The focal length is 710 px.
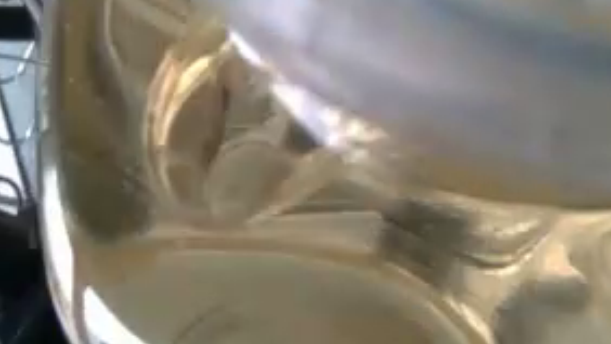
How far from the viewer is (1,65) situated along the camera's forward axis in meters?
3.099

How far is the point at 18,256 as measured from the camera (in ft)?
2.027

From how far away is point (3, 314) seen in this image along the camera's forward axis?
1.995 feet

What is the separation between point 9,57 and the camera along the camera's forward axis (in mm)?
3005

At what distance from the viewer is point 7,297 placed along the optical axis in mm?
614
